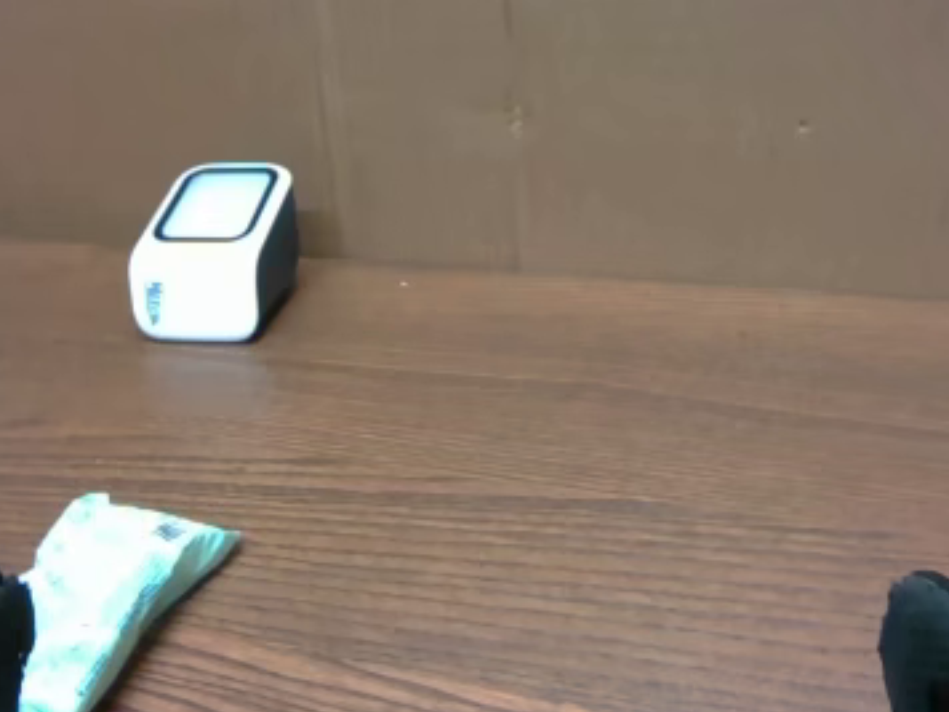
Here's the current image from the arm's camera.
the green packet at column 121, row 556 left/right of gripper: left
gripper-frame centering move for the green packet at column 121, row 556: 14.3 cm left; 16.9 cm down
